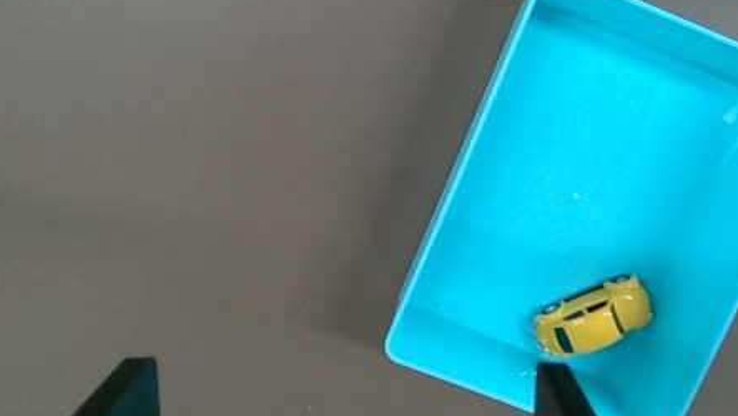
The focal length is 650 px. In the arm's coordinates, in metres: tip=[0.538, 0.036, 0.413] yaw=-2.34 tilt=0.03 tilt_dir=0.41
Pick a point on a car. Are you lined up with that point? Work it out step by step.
Car: at (580, 323)
Where the gripper would land: (390, 159)
Offset right in the picture ≈ 0.163 m
Offset up in the picture ≈ -0.139 m
Picture right, in the arm's axes = (cos(yaw), sin(yaw)) = (cos(-2.34), sin(-2.34)) = (-0.696, -0.718)
Picture up, in the arm's axes = (-sin(yaw), cos(yaw)) = (0.718, -0.696)
Move = offset right × picture right + offset up × picture up = 0.163 × (-0.696, -0.718) + (-0.139) × (0.718, -0.696) = (-0.213, -0.020) m
New position = tip + move = (0.538, 0.036) + (-0.213, -0.020) = (0.325, 0.016) m
Distance to move = √((-0.213)² + (-0.020)²) = 0.214 m
Lined up (within 0.02 m)? 0.214 ≥ 0.02, so no
